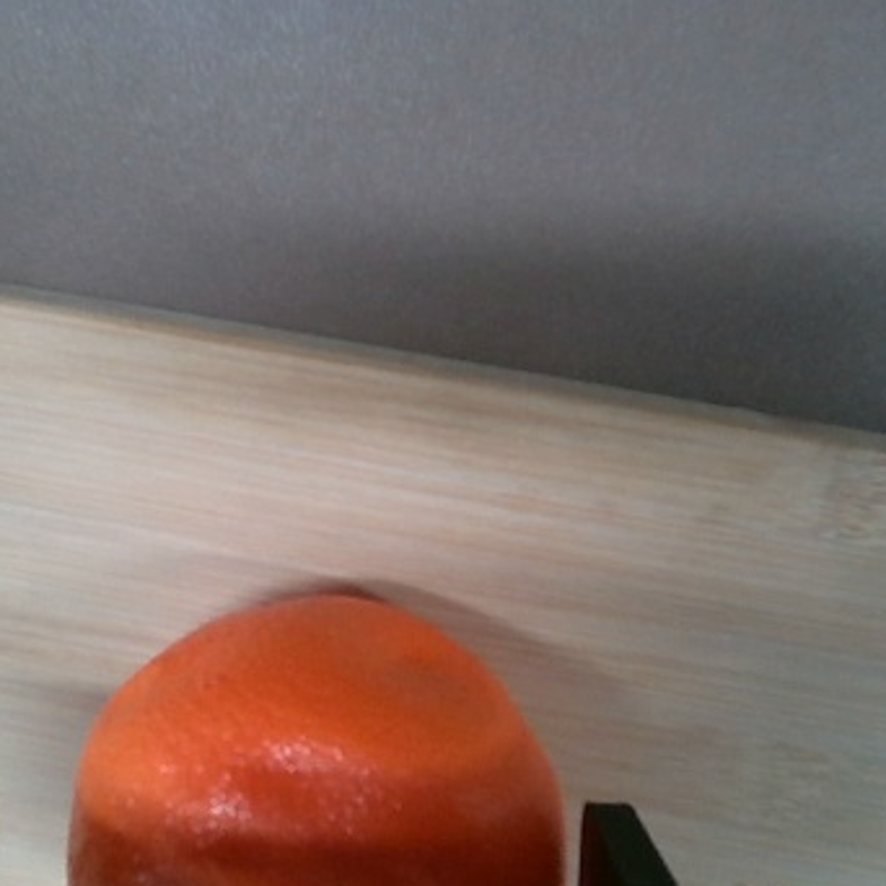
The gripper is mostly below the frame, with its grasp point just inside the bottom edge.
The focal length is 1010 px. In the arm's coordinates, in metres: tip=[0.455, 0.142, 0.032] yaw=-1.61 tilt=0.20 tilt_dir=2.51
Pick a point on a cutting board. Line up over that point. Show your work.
Cutting board: at (291, 496)
Where the gripper would land: (287, 857)
Gap right in the picture ≈ 0.000 m
Gap up in the picture ≈ 0.055 m
Picture right, in the arm's axes = (cos(yaw), sin(yaw)) = (cos(-1.61), sin(-1.61)) = (-0.039, -0.999)
Picture up, in the arm's axes = (-sin(yaw), cos(yaw)) = (0.999, -0.039)
Move = gap right * picture right + gap up * picture up = 0.000 * (-0.039, -0.999) + 0.055 * (0.999, -0.039) = (0.055, -0.002) m
Target = tip + move = (0.455, 0.142) + (0.055, -0.002) = (0.510, 0.140) m
Length of the move = sqrt(0.055^2 + (-0.002)^2) = 0.055 m
Lined up already (within 0.02 m)? 0.055 >= 0.02, so no
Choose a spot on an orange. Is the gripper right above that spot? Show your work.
Orange: at (319, 838)
Where the gripper would land: (287, 857)
Gap right in the picture ≈ 0.011 m
Gap up in the picture ≈ 0.024 m
Picture right, in the arm's axes = (cos(yaw), sin(yaw)) = (cos(-1.61), sin(-1.61)) = (-0.039, -0.999)
Picture up, in the arm's axes = (-sin(yaw), cos(yaw)) = (0.999, -0.039)
Move = gap right * picture right + gap up * picture up = 0.011 * (-0.039, -0.999) + 0.024 * (0.999, -0.039) = (0.024, -0.012) m
Target = tip + move = (0.455, 0.142) + (0.024, -0.012) = (0.479, 0.130) m
Length of the move = sqrt(0.024^2 + (-0.012)^2) = 0.027 m
Lined up (within 0.02 m)? 0.027 >= 0.02, so no
